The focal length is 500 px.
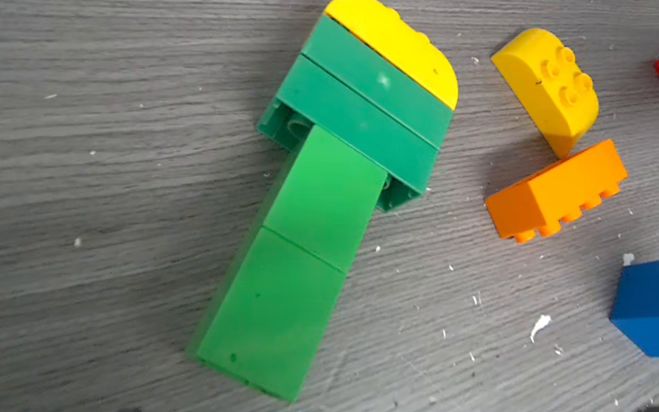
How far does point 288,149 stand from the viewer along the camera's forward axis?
19.7cm

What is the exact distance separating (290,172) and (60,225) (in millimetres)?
73

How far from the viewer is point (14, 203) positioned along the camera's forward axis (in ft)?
0.54

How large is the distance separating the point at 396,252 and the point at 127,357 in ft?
0.33

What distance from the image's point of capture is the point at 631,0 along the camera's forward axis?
1.037ft

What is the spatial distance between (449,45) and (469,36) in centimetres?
1.6

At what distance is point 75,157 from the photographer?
0.566 ft

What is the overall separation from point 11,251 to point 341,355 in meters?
0.11

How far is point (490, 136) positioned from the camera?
0.24 meters

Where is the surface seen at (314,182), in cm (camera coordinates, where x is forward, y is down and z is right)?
(16.4, -0.8, -0.4)

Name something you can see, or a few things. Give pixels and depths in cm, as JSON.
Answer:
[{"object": "yellow rounded cap", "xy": [397, 46], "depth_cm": 18.9}]

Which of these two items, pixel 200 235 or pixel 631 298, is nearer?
pixel 200 235

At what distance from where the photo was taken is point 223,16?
20.2 cm

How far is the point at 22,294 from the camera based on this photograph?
0.16m

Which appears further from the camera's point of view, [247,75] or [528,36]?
[528,36]

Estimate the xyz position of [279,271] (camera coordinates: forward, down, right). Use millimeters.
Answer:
(154, 17, -14)

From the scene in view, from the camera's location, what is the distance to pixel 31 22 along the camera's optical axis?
6.94 inches

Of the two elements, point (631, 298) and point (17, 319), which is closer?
point (17, 319)
